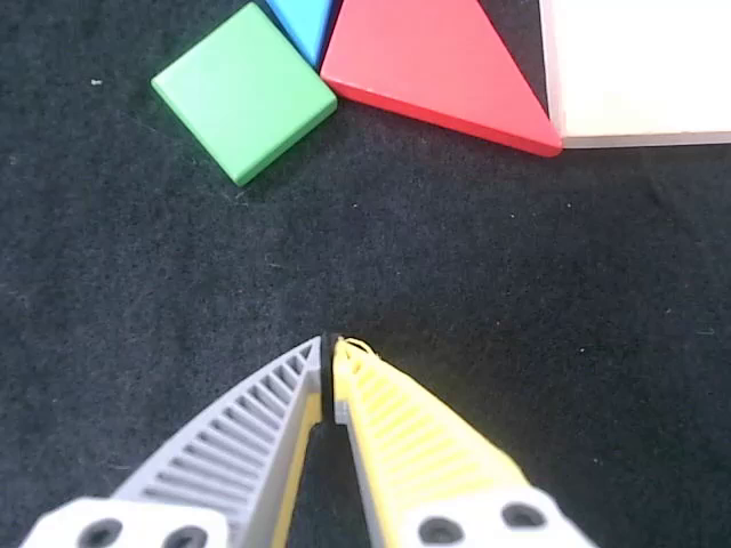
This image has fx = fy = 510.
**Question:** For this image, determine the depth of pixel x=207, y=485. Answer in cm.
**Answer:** 8.3

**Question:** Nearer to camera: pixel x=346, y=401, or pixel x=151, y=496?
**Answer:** pixel x=151, y=496

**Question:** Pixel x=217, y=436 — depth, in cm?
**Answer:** 9.3

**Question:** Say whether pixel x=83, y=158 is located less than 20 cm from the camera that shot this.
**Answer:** Yes.

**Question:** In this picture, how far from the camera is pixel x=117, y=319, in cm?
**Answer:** 13.3

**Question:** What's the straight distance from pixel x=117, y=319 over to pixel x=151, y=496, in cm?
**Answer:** 6.5

